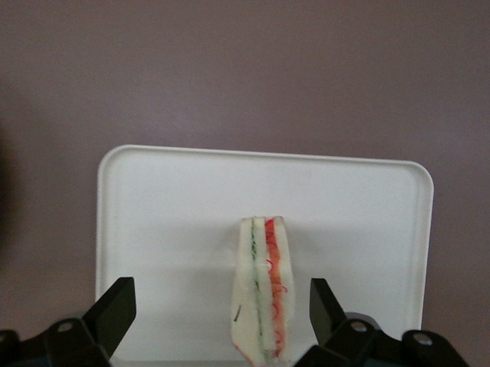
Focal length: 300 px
What translation, sideways and vertical only, points the jaws at the sandwich at (262, 298)? A rough figure will do.
=> Relative to where the gripper currently aims, the sandwich at (262, 298) lies 3 cm to the right and 5 cm down.
